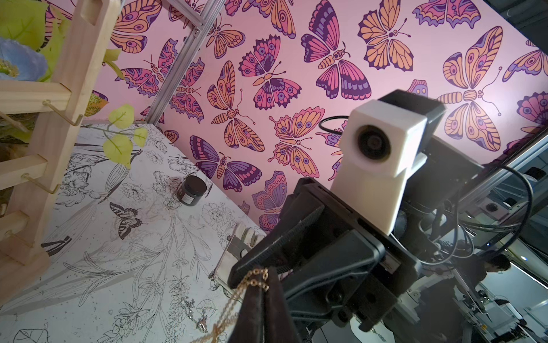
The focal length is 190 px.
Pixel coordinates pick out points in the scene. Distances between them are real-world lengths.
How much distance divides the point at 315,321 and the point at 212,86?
75.5 cm

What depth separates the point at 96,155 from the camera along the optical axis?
471mm

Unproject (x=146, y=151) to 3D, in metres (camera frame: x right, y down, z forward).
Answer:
(-0.418, -0.062, 0.614)

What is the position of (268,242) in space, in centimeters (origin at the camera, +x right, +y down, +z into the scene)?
(-0.5, 4.6, 13.6)

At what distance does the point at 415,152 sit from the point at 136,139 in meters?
0.383

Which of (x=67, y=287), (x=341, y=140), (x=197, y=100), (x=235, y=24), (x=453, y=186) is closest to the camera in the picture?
(x=341, y=140)

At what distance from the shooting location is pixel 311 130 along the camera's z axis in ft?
2.271

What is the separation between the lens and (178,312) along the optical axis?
0.366 meters

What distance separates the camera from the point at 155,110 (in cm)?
74.8

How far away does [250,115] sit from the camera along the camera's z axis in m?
0.720

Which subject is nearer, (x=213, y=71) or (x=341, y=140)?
(x=341, y=140)

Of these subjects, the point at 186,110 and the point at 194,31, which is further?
the point at 186,110

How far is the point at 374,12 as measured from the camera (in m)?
0.582

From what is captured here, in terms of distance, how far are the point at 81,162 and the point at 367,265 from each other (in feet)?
1.958

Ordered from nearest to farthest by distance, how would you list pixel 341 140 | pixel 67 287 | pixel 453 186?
1. pixel 341 140
2. pixel 453 186
3. pixel 67 287

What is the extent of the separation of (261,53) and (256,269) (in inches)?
28.24

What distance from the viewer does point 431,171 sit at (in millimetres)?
178

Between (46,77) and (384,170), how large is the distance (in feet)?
1.191

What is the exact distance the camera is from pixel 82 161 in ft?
1.423

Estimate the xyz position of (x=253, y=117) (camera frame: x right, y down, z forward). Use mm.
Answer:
(-79, -191, 721)

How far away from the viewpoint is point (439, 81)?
1.932 ft

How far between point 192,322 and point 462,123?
0.856 meters

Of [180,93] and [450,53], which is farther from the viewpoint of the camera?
[180,93]
